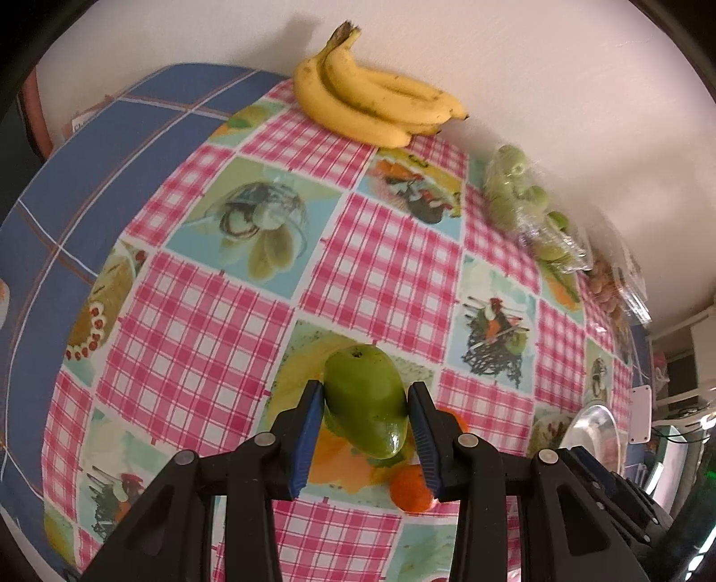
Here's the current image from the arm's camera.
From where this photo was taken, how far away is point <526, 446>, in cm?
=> Approx. 21.6 cm
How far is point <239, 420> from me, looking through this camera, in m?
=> Approx. 0.154 m
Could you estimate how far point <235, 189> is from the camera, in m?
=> Approx. 0.202 m
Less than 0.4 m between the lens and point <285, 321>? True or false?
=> True
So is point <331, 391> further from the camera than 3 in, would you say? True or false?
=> True
